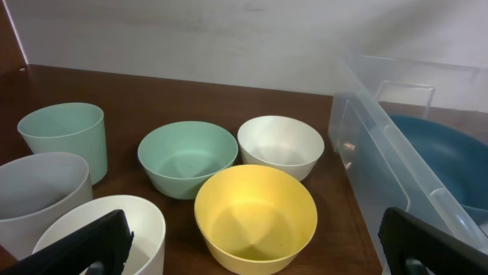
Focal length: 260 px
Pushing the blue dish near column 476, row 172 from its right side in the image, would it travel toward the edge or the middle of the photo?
the middle

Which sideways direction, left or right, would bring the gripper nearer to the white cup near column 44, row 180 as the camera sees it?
left

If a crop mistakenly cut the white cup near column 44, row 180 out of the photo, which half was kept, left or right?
right

